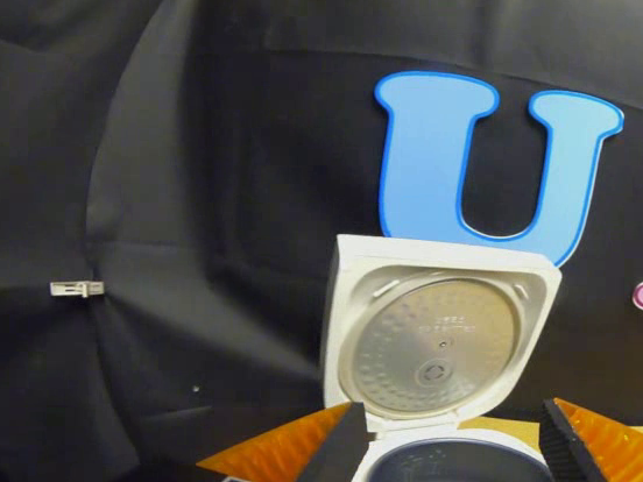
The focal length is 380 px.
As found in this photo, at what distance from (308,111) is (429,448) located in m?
0.539

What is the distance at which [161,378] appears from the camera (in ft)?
2.214

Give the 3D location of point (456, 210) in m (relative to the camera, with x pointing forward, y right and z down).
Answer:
(0.472, 0.178, -0.048)

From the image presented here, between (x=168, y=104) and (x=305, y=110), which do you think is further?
(x=168, y=104)

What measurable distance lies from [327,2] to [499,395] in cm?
69.1

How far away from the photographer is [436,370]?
0.363 meters

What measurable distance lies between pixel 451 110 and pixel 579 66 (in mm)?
195

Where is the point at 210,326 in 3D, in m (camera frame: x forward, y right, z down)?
(0.701, -0.230, 0.184)

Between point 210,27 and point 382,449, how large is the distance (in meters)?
0.789

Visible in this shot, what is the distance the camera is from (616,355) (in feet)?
1.446

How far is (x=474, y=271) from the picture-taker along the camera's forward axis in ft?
1.052

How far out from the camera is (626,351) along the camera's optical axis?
43.0 centimetres

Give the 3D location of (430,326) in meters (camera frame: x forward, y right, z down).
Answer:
(0.339, 0.101, 0.095)

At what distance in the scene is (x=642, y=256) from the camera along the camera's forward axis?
0.378m

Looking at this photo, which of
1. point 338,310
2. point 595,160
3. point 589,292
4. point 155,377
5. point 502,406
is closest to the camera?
point 338,310

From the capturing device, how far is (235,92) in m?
0.575

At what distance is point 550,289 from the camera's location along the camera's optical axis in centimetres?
33.7

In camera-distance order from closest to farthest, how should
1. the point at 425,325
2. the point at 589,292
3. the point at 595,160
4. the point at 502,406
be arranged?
the point at 425,325, the point at 595,160, the point at 589,292, the point at 502,406

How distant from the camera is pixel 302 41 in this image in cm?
50.9

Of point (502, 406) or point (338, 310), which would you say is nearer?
point (338, 310)

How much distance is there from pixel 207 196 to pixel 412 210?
36.2 centimetres

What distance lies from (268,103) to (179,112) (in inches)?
7.69

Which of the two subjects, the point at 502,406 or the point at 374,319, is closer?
the point at 374,319
